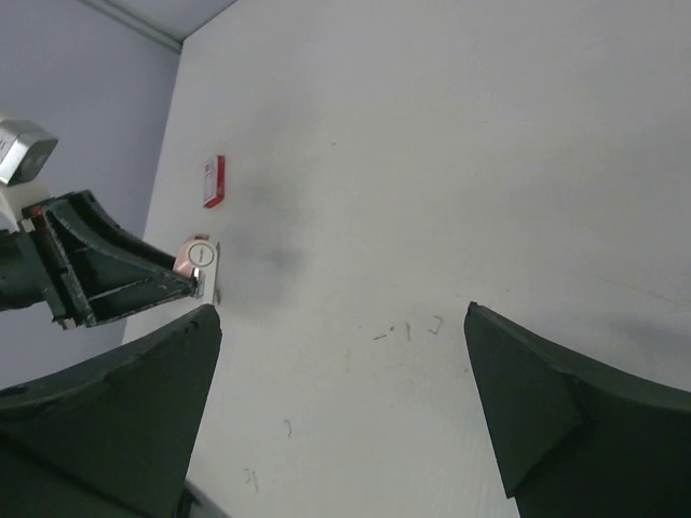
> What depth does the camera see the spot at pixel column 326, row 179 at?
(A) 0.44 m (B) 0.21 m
(A)
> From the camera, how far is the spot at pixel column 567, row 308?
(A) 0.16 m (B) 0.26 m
(B)
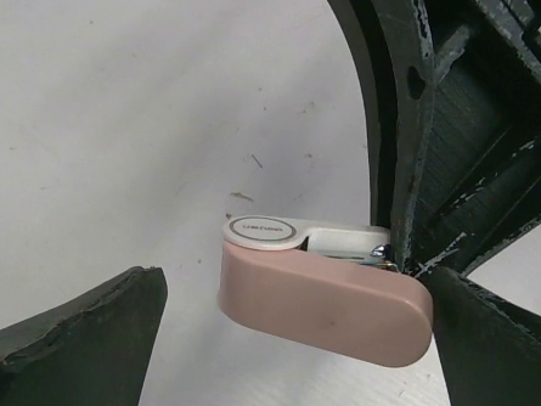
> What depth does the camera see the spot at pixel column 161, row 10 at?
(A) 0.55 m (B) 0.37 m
(B)
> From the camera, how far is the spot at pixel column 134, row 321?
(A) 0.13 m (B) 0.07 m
(A)
